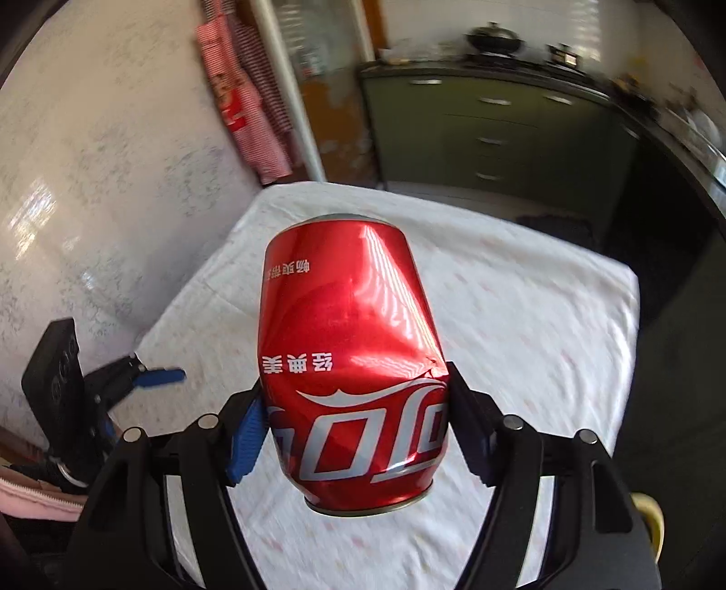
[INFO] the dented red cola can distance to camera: 9 centimeters.
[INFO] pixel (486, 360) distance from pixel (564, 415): 9 centimeters.
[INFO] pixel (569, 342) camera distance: 21 centimeters.
